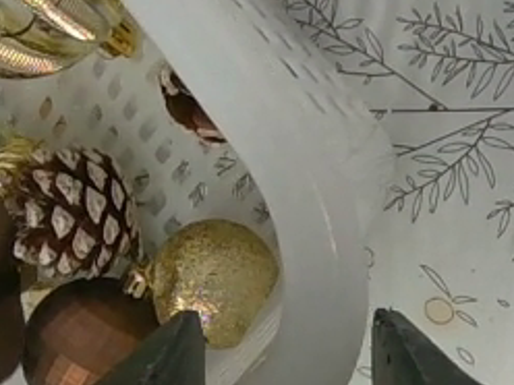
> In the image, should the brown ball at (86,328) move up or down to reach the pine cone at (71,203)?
up
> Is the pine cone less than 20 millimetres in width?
no
